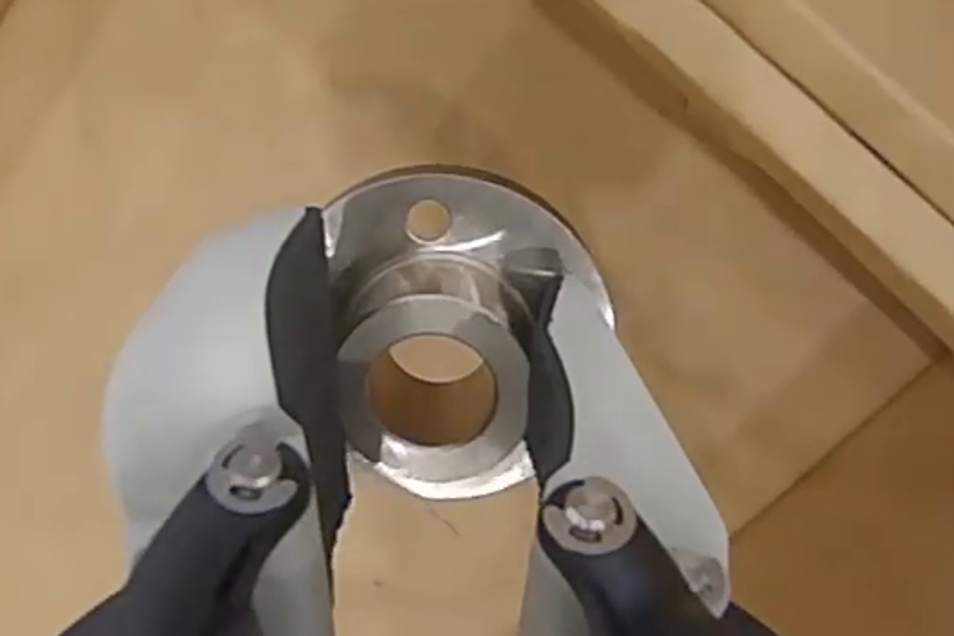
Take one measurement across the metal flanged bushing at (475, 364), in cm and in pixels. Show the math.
Physical span ≈ 5.2 cm
Endpoints: (457, 170), (487, 493)
Apparent span = √((487 - 457)² + (493 - 170)²) = 324 px
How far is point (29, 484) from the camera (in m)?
0.227
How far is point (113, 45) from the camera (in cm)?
18.8
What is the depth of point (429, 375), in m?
0.136
